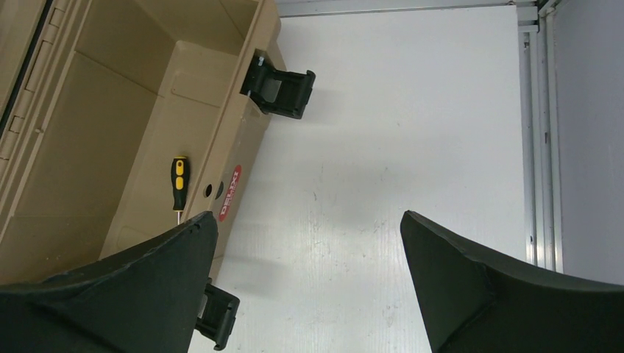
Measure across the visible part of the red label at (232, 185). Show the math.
True size: about 7.7 cm
Opposite edges: (221, 220), (239, 165)
Size in pixels = sqrt((239 - 221)^2 + (220 - 165)^2) = 58 px
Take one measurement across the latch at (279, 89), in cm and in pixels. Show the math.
True size: about 6.8 cm
Opposite edges: (245, 79), (308, 98)
Size in pixels = sqrt((308 - 245)^2 + (98 - 79)^2) = 66 px
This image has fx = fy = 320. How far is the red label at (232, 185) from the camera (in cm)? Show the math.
Distance = focal length * true size / size in pixels = 320 * 7.7 / 58 = 42.5 cm
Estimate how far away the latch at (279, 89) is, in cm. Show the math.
Distance = focal length * true size / size in pixels = 320 * 6.8 / 66 = 33.0 cm
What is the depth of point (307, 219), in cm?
47.1
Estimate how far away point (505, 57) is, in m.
0.451
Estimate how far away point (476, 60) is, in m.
0.457
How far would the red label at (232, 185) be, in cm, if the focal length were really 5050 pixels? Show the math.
Distance = focal length * true size / size in pixels = 5050 * 7.7 / 58 = 670.4 cm
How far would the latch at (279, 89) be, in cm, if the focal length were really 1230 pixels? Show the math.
Distance = focal length * true size / size in pixels = 1230 * 6.8 / 66 = 126.7 cm
